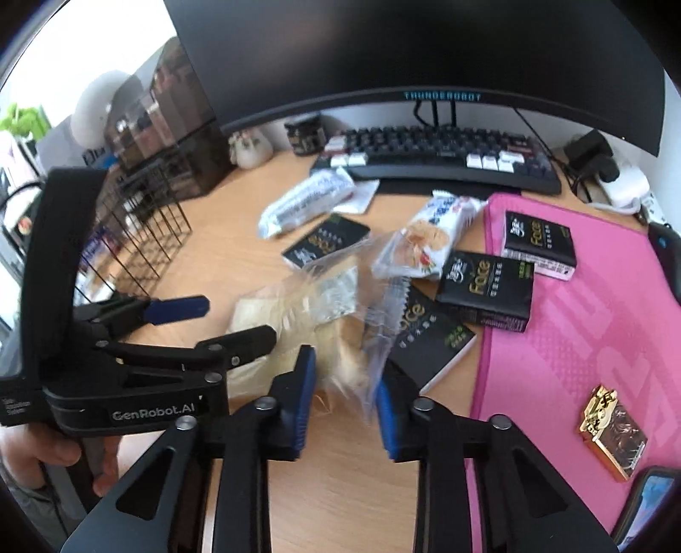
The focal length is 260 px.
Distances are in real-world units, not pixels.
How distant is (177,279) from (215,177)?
9.88 inches

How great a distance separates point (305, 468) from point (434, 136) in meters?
0.366

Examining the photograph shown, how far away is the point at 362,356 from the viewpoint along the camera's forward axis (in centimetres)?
10.4

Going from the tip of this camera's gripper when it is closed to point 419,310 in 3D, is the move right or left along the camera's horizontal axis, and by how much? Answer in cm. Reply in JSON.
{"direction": "right", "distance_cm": 4.6}

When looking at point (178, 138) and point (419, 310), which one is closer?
point (419, 310)

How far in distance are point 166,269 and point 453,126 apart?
1.441 ft

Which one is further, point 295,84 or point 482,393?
point 295,84

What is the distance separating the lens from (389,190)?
0.269m

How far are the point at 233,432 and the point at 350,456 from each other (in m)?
0.092

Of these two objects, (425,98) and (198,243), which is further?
(198,243)

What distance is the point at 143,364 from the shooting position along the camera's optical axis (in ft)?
0.293

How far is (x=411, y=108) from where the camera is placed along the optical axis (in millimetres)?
318

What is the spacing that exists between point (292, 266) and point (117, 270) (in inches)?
15.72

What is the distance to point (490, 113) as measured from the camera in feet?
0.880

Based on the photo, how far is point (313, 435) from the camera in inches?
5.42

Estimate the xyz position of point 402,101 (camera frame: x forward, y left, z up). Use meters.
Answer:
(0.200, -0.060, 0.177)

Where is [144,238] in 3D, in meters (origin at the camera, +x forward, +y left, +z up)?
(0.394, 0.372, 0.090)

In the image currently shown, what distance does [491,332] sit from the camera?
0.146 metres

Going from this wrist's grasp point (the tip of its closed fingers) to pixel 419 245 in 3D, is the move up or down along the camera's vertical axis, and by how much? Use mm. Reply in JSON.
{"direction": "up", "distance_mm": 64}

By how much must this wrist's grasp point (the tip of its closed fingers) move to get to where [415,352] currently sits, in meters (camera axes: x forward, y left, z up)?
(0.003, -0.040, 0.001)

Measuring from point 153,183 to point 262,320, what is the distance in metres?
0.477

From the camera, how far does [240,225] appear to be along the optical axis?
0.998 ft

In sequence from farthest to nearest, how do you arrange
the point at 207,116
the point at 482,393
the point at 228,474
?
the point at 207,116 > the point at 482,393 > the point at 228,474

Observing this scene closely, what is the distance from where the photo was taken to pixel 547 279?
15.4 centimetres

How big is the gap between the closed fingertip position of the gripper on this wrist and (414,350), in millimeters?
40

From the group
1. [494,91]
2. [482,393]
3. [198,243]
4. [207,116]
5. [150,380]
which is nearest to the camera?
[150,380]

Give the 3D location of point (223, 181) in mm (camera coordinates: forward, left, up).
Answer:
(433, 218, 197)
